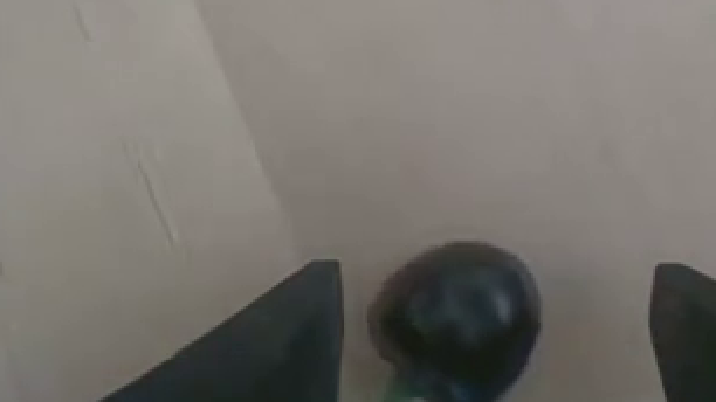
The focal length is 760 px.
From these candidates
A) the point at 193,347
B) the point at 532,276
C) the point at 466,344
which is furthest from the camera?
the point at 532,276

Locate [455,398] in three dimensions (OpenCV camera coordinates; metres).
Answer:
(0.014, 0.028, 0.109)

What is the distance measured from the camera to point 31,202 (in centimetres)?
12.7

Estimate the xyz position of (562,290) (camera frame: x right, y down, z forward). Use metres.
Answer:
(0.035, 0.015, 0.127)

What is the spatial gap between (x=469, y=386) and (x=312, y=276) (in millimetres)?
28

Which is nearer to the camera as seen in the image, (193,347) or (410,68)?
(193,347)

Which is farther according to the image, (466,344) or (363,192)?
(363,192)

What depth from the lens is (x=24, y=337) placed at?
0.125m

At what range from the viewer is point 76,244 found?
126mm

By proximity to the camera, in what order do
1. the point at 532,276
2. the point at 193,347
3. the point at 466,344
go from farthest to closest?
the point at 532,276
the point at 466,344
the point at 193,347

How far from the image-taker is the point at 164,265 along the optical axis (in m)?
0.126

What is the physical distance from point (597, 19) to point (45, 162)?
9.5cm

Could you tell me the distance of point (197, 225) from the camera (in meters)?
0.127

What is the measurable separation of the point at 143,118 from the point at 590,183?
75 millimetres

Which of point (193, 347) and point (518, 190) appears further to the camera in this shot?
point (518, 190)

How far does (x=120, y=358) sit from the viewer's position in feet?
0.411

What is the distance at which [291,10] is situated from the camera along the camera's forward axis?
0.129 metres

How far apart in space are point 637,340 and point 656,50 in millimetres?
51

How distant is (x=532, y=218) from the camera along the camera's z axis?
0.418ft

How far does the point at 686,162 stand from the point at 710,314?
51 mm

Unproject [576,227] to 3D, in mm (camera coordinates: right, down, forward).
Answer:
(37, 5, 127)

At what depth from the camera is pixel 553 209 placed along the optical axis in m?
0.127

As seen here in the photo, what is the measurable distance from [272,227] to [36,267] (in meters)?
0.037
